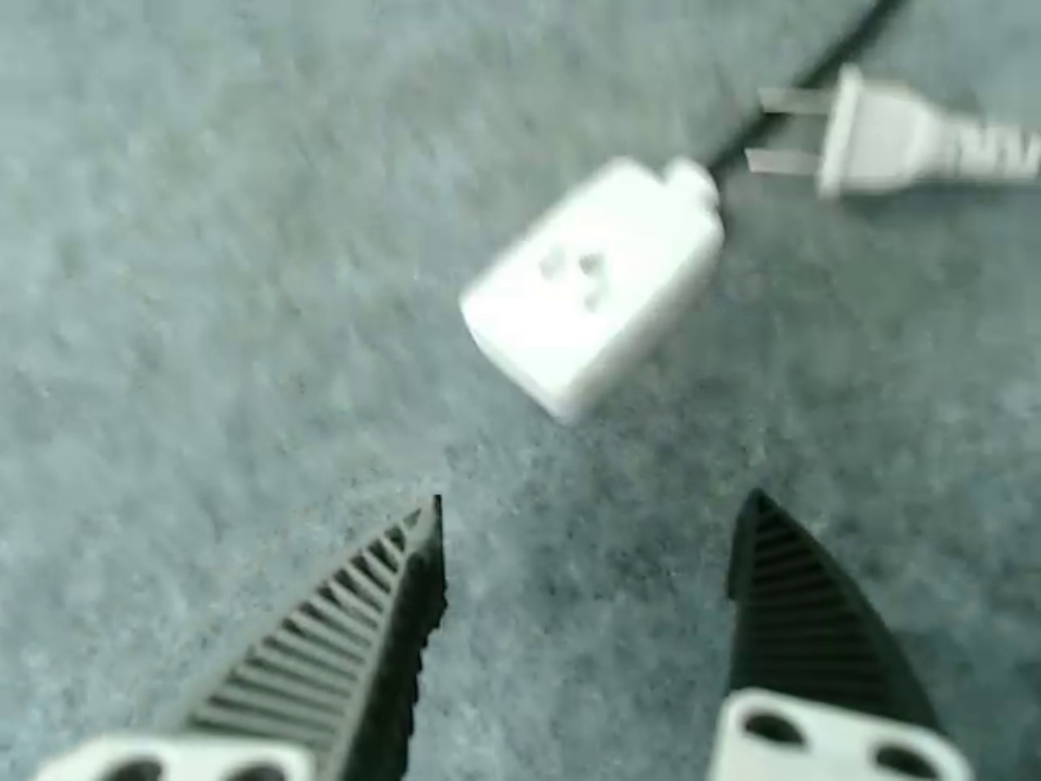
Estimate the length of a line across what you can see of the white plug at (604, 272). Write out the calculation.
Physical size: about 3.4 cm
Endpoints: (546, 214), (664, 331)
Apparent size = sqrt((664 - 546)^2 + (331 - 214)^2) = 166 px
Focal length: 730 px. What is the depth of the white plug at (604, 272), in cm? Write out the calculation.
Distance = focal length * physical size / apparent size = 730 * 3.4 / 166 = 15.0 cm
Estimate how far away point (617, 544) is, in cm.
14.8
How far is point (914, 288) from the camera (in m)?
0.14
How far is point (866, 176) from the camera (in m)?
0.15
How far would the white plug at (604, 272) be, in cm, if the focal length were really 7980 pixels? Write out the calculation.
Distance = focal length * physical size / apparent size = 7980 * 3.4 / 166 = 163.4 cm
